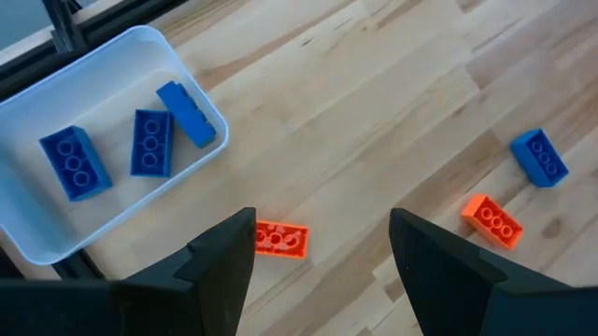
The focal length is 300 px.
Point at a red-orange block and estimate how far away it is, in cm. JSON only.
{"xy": [482, 214], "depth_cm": 34.0}
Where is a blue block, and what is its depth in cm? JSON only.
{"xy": [67, 146], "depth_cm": 28.0}
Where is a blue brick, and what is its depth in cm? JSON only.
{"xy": [152, 132], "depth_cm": 29.2}
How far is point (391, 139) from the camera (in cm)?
35.2
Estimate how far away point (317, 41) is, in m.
0.346
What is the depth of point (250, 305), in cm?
31.1
